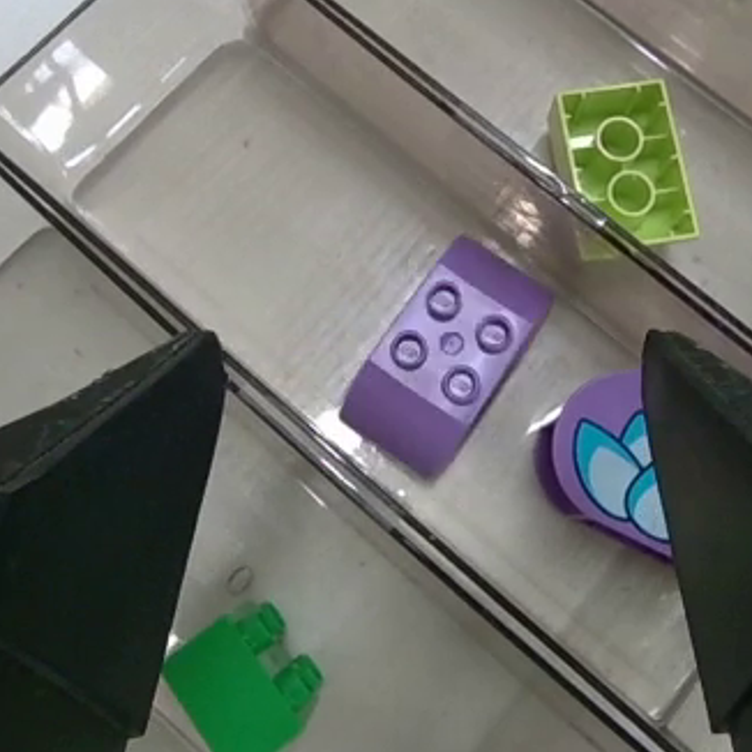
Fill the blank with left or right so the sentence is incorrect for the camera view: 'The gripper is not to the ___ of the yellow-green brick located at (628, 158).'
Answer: left
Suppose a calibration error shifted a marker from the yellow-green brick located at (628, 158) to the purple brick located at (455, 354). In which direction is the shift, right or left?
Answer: left
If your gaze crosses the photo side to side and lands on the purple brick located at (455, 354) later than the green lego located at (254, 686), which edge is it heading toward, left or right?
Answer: right
